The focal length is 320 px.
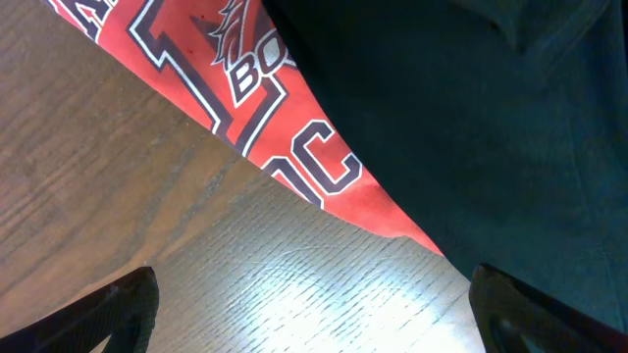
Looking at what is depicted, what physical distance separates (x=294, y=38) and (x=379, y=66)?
5.5cm

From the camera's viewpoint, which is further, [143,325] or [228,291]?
[228,291]

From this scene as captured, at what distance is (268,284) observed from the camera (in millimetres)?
224

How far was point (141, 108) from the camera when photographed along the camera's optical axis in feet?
0.674

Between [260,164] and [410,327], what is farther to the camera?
[410,327]

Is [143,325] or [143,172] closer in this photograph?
[143,325]

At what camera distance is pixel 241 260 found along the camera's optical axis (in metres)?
0.221

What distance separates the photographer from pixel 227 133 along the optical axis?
0.203 metres

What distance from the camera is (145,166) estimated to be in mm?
210

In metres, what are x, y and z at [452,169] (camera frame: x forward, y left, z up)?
(0.205, -0.092, 0.004)

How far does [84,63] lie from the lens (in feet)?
0.658

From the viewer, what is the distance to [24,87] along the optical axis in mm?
202

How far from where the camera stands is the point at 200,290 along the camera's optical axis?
223 millimetres

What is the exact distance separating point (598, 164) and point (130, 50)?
30.3cm

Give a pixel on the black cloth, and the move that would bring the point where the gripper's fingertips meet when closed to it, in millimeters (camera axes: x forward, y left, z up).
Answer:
[471,117], offset (106, -102, 72)

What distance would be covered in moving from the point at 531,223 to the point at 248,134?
0.637 ft

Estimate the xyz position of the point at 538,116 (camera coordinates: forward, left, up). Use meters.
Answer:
(0.201, -0.145, 0.038)

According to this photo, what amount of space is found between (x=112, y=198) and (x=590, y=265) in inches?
12.73
